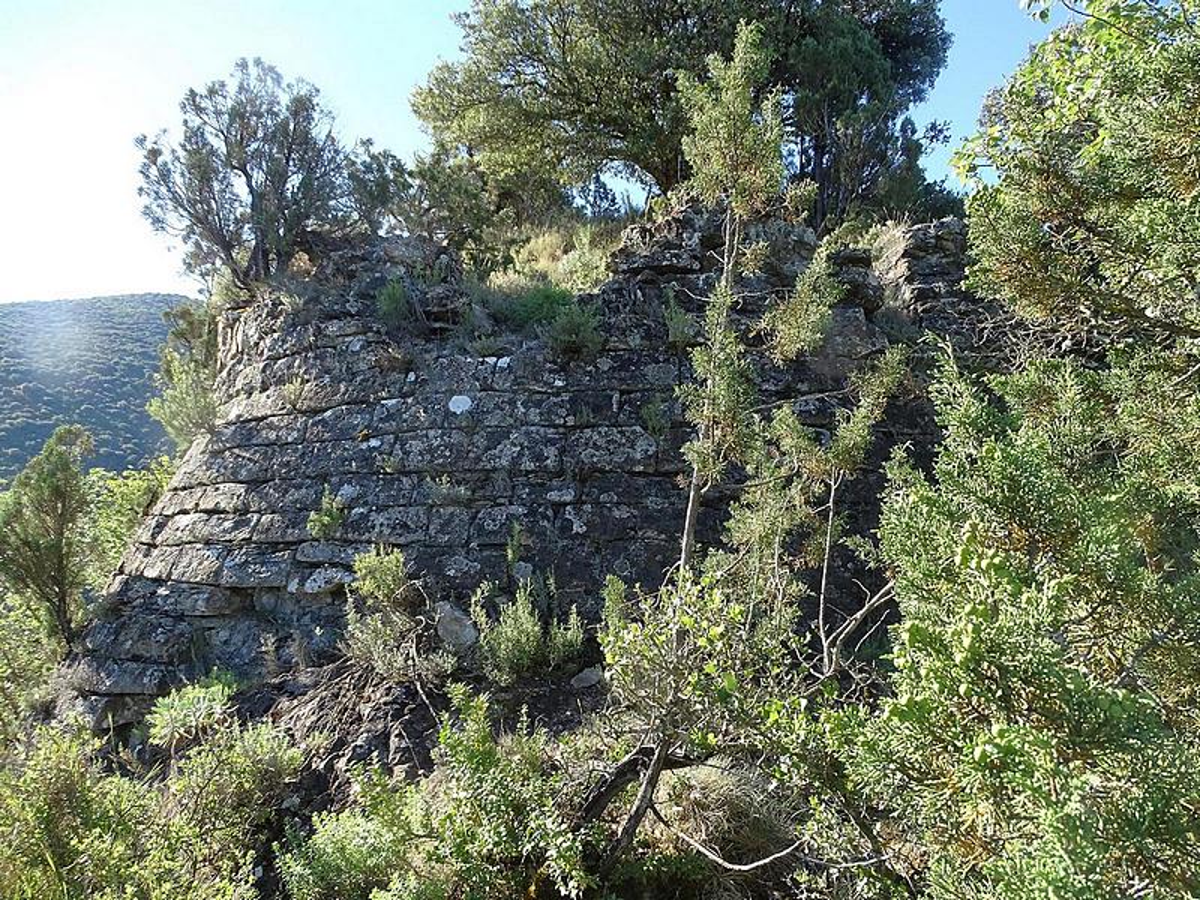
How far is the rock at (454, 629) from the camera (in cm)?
481.6
